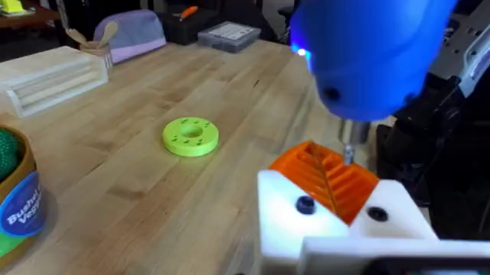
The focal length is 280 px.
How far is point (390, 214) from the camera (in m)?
0.107
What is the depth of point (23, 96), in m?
0.466
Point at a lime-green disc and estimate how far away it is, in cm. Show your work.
Location: (191, 134)
Edges: (162, 136), (218, 136)
Apparent size = 218 - 162 = 56 px
Physical size ≈ 8.7 cm
Depth = focal length · physical size / apparent size = 280 · 8.7 / 56 = 43.5 cm
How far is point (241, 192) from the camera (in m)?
0.382
